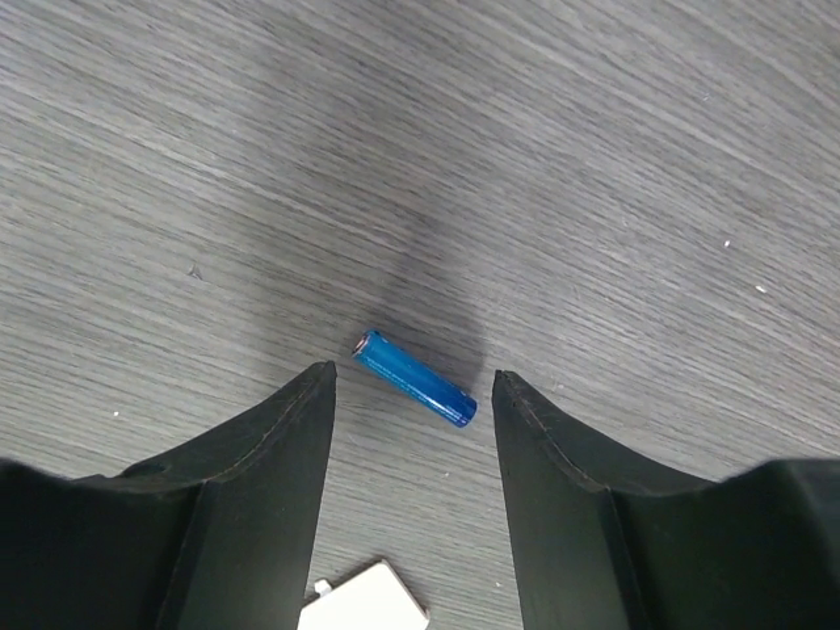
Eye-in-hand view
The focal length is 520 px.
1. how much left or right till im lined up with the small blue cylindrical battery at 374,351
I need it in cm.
left: 1.1 cm
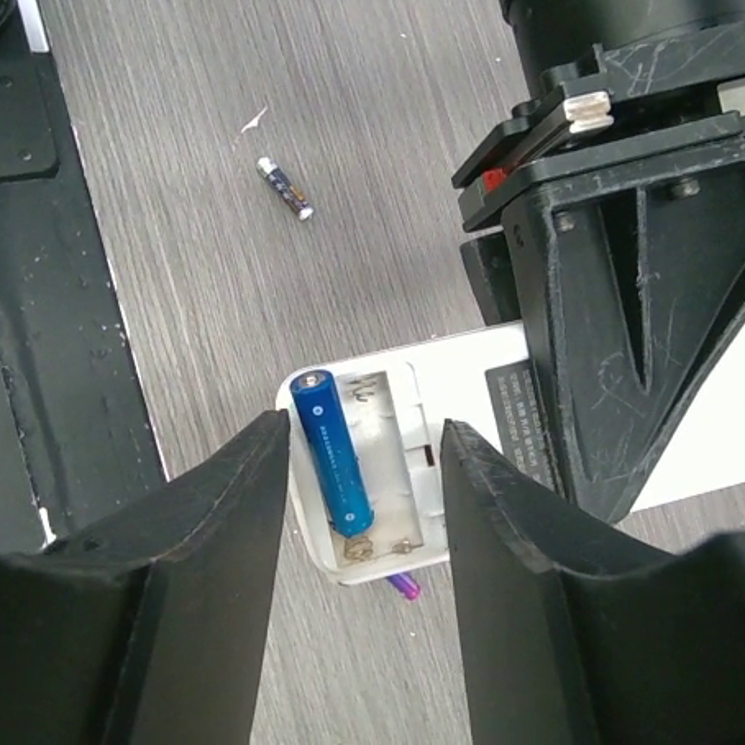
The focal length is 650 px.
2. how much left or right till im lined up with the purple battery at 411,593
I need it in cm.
right: 2.3 cm
